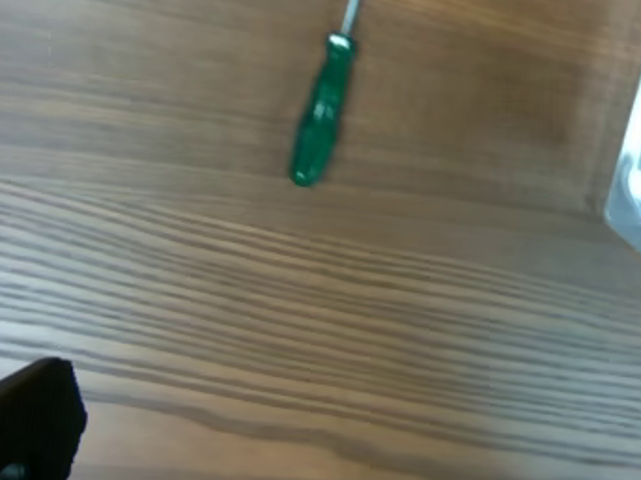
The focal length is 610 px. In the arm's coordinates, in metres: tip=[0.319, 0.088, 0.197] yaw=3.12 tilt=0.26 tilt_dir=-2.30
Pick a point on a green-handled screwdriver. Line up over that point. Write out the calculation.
Green-handled screwdriver: pixel (322, 112)
Where the gripper would land: (296, 138)
Offset right in the picture ≈ 0.012 m
Offset up in the picture ≈ 0.012 m
Picture right, in the arm's axes = (cos(yaw), sin(yaw)) = (cos(3.12), sin(3.12)) = (-1.000, 0.022)
Picture up, in the arm's axes = (-sin(yaw), cos(yaw)) = (-0.022, -1.000)
Move = offset right × picture right + offset up × picture up = 0.012 × (-1.000, 0.022) + 0.012 × (-0.022, -1.000) = (-0.012, -0.012) m
Target = tip + move = (0.319, 0.088) + (-0.012, -0.012) = (0.307, 0.076) m
Distance to move = √((-0.012)² + (-0.012)²) = 0.017 m
Lined up before moving (within 0.02 m)? 0.017 < 0.02, so yes
